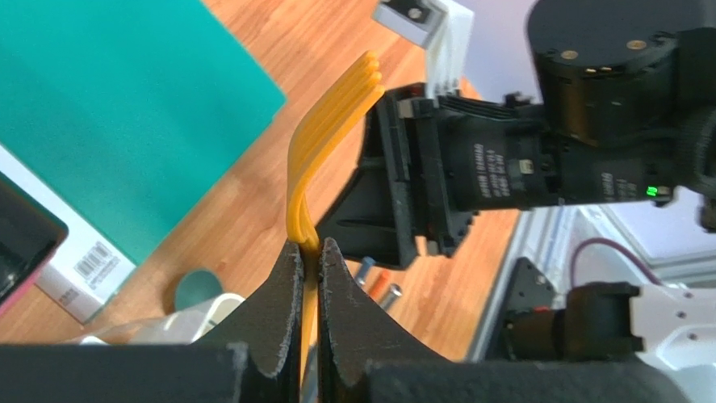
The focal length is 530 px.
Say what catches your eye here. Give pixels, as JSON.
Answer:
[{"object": "yellow plastic fork", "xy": [331, 140]}]

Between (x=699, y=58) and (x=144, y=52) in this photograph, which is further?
(x=144, y=52)

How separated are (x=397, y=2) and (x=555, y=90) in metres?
0.102

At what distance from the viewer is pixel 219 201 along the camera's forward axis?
1.383 ft

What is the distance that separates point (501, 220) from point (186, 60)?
41.8 cm

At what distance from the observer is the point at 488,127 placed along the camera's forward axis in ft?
0.921

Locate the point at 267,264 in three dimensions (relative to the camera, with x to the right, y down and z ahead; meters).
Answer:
(-0.076, 0.052, 0.434)

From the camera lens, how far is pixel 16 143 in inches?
12.56

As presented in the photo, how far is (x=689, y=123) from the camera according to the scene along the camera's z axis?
0.225 metres

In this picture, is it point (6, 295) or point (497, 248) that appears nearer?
point (6, 295)

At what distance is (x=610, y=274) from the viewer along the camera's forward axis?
0.750m

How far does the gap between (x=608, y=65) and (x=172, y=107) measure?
12.15 inches

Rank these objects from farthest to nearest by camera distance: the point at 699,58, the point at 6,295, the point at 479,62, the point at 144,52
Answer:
the point at 479,62, the point at 144,52, the point at 699,58, the point at 6,295

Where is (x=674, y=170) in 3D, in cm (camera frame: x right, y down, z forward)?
(14.2, -1.4, 24.7)

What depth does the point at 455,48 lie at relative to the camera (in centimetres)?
30.2

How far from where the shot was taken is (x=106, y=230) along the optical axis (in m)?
0.344

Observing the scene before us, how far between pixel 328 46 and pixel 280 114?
111 millimetres

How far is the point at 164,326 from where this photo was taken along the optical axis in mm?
278
